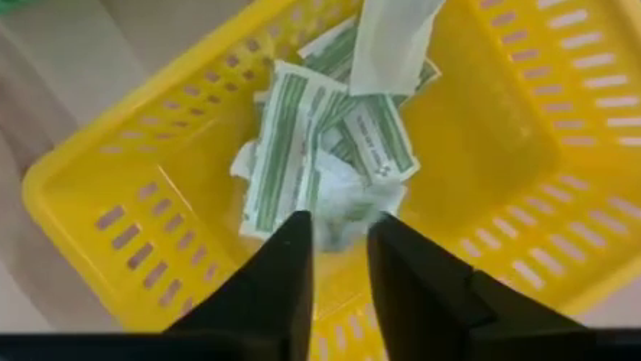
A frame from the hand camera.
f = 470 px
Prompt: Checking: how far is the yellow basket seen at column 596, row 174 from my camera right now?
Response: About 0.157 m from the camera.

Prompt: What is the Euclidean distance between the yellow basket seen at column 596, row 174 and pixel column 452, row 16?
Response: roughly 0.072 m

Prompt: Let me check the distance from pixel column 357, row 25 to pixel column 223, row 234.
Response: Around 0.088 m, point to point.

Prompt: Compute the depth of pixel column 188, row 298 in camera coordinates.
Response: That's 0.145 m.

